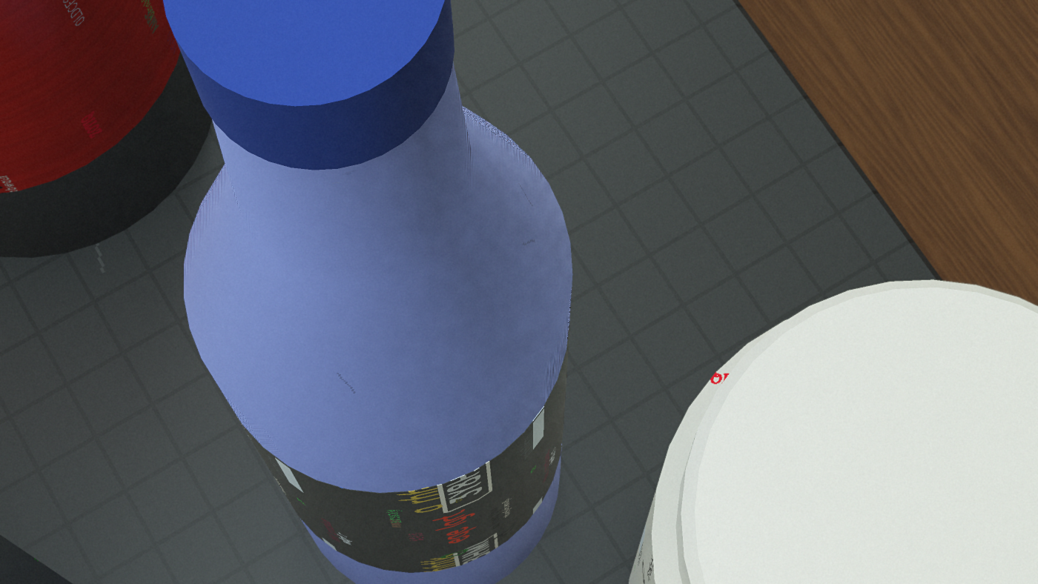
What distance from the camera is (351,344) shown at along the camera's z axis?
0.799 ft

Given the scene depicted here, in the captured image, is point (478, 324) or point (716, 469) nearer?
point (478, 324)

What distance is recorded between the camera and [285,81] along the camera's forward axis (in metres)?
0.184

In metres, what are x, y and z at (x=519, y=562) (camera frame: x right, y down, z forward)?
(0.000, 0.060, 0.397)

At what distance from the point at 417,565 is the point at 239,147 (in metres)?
0.165

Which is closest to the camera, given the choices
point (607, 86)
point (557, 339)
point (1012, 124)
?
point (557, 339)

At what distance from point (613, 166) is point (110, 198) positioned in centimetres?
11.8

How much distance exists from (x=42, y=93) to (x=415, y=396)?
13.7 centimetres

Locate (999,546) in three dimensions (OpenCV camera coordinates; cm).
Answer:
(7.6, 4.0, 28.2)

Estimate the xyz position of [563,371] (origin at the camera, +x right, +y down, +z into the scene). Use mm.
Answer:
(7, 13, 301)

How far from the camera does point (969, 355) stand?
292 mm

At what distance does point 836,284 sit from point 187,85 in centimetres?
15.7

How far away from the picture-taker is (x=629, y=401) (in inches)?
16.19

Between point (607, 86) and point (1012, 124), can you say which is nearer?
point (607, 86)

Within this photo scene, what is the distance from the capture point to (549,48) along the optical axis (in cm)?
44.0

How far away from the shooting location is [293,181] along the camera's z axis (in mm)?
204

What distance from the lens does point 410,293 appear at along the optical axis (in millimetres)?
237

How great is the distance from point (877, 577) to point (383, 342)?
91 millimetres

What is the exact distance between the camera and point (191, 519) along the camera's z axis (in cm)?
40.3

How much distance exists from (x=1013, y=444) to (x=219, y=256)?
130 millimetres

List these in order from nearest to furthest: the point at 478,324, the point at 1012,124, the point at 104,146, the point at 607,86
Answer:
the point at 478,324 < the point at 104,146 < the point at 607,86 < the point at 1012,124

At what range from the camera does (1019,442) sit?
28.7cm
